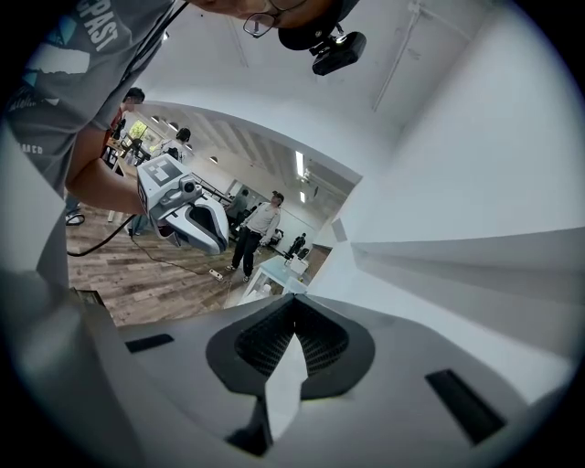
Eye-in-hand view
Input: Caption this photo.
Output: Fisheye view of people in a wood-floored workspace
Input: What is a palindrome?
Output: A palindrome is a word or phrase that reads the same backwards and forwards.
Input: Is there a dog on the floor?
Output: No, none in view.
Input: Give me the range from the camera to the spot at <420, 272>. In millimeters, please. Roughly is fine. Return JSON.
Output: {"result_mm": 445}
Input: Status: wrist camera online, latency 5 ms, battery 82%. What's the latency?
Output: 5 ms
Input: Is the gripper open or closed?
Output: The gripper at the bottom of the view looks closed.
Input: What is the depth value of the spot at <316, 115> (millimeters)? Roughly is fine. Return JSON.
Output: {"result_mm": 1315}
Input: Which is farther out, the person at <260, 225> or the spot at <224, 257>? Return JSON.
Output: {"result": "spot at <224, 257>"}
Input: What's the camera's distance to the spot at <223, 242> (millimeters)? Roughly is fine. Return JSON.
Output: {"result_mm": 184}
